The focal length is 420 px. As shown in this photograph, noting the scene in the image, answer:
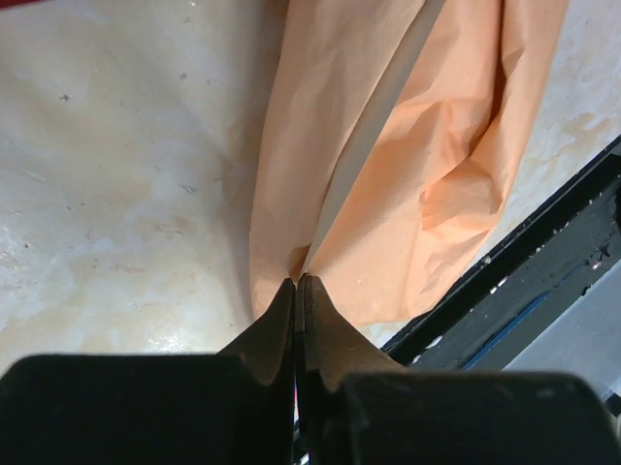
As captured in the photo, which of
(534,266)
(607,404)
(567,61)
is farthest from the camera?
(607,404)

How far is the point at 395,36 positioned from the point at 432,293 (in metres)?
0.123

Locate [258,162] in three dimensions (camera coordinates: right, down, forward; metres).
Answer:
(-0.020, -0.028, 0.165)

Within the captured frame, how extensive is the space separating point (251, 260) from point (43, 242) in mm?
75

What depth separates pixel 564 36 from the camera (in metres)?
0.216

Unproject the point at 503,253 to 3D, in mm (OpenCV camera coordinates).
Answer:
(140, 15, 307)

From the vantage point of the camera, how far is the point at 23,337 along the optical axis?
15.2 cm

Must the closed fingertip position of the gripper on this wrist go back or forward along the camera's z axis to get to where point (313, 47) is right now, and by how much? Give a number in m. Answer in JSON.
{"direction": "back", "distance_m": 0.019}

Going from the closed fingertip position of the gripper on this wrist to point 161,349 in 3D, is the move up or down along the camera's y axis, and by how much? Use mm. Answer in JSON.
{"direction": "down", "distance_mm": 33}

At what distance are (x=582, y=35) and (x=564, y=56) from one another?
0.046ft

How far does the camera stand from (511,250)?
1.015 ft

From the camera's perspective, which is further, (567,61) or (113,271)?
(567,61)

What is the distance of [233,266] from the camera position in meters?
0.184

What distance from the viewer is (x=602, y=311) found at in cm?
44.1

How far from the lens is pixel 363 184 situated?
0.525 feet

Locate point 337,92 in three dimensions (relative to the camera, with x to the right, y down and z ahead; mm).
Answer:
(8, -45, 134)

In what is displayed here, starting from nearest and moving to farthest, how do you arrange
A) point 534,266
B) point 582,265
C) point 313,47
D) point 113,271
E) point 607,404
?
point 313,47, point 113,271, point 534,266, point 582,265, point 607,404

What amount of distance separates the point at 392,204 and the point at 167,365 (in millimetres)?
135

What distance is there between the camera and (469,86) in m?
0.159

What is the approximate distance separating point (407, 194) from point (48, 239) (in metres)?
0.128

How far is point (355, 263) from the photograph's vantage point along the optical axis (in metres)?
0.165

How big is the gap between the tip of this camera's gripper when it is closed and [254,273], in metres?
0.034

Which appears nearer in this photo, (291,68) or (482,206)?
(291,68)

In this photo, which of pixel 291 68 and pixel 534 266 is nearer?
pixel 291 68

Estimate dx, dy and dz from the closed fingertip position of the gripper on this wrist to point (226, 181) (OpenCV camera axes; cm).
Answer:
(-3.0, -3.9, 1.3)

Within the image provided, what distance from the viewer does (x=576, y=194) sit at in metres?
0.316

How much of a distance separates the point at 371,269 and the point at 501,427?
0.464 feet
